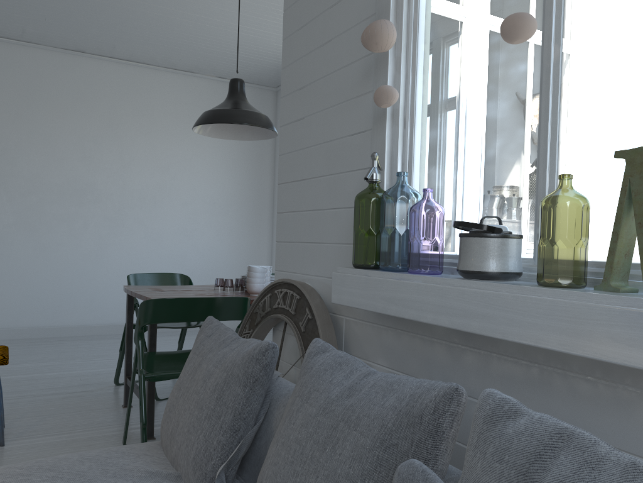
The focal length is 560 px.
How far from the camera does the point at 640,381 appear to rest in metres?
1.22

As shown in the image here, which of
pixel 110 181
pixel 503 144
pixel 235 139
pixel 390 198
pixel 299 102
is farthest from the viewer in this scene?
pixel 390 198

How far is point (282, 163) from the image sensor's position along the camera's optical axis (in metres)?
2.83

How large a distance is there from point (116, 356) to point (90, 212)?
220cm

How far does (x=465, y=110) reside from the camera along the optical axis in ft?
5.91

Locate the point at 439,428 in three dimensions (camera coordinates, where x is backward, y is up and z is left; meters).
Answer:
(-1.13, -0.36, -0.24)

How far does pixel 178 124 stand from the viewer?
25.8 ft

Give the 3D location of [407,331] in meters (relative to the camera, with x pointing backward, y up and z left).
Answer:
(-1.93, -0.28, -0.30)

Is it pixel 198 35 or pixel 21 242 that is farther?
pixel 21 242

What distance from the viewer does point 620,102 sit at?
4.41 feet

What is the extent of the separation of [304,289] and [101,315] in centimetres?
579

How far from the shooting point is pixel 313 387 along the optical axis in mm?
1490

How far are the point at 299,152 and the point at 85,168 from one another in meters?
5.50

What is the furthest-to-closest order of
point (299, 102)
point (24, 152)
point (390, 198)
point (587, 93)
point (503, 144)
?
point (390, 198) → point (24, 152) → point (299, 102) → point (503, 144) → point (587, 93)

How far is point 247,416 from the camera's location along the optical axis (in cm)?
171

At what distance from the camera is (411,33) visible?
2025mm

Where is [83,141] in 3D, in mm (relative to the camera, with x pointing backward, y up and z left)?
(-7250, 1436, 3103)

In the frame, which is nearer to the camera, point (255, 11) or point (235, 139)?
point (235, 139)

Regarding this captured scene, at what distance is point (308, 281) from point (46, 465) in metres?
1.25

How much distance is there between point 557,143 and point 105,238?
689 centimetres

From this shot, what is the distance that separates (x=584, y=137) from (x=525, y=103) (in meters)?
0.23

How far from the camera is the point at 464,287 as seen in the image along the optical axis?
4.85ft

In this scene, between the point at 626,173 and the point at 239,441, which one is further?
the point at 239,441
